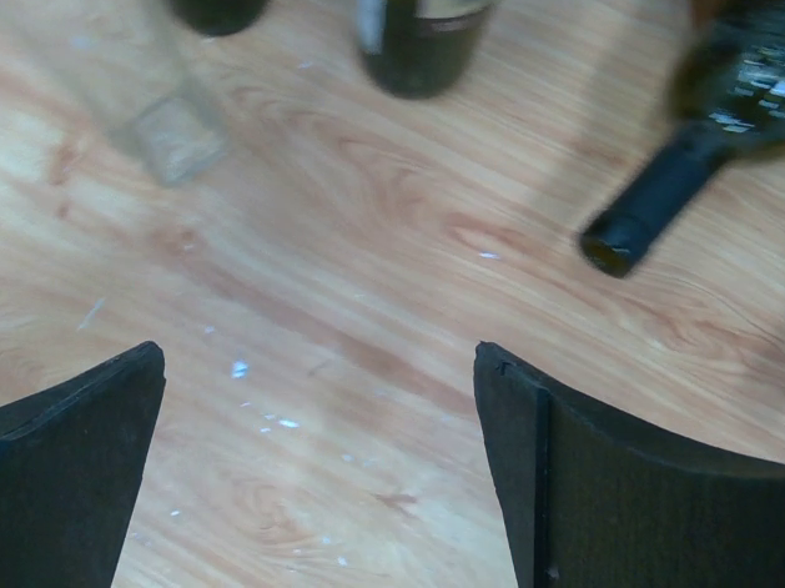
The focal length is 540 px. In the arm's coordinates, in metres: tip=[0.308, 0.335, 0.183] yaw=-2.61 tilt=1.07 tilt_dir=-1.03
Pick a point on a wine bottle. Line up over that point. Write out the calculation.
Wine bottle: pixel (765, 89)
Spot straight below the gripper: (335, 376)
Offset right in the picture ≈ 0.187 m
Offset up in the picture ≈ 0.117 m
Picture right, in the arm's axes = (cos(yaw), sin(yaw)) = (cos(-2.61), sin(-2.61)) = (-0.862, -0.507)
Picture up, in the arm's axes = (-sin(yaw), cos(yaw)) = (0.507, -0.862)
Move = offset right * picture right + offset up * picture up = 0.187 * (-0.862, -0.507) + 0.117 * (0.507, -0.862) = (-0.102, -0.196) m
New position = tip + move = (0.308, 0.335) + (-0.102, -0.196) = (0.206, 0.139) m
Length of the move = sqrt((-0.102)^2 + (-0.196)^2) = 0.221 m
Lined up to begin with (within 0.02 m)? 0.221 >= 0.02, so no
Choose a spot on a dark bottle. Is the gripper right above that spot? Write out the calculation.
Dark bottle: pixel (419, 25)
Spot straight below the gripper: (335, 376)
Offset right in the picture ≈ 0.043 m
Offset up in the picture ≈ 0.162 m
Picture right, in the arm's axes = (cos(yaw), sin(yaw)) = (cos(-2.61), sin(-2.61)) = (-0.862, -0.507)
Picture up, in the arm's axes = (-sin(yaw), cos(yaw)) = (0.507, -0.862)
Move = offset right * picture right + offset up * picture up = 0.043 * (-0.862, -0.507) + 0.162 * (0.507, -0.862) = (0.045, -0.161) m
New position = tip + move = (0.308, 0.335) + (0.045, -0.161) = (0.353, 0.174) m
Length of the move = sqrt(0.045^2 + (-0.161)^2) = 0.167 m
Lined up (within 0.02 m)? 0.167 >= 0.02, so no
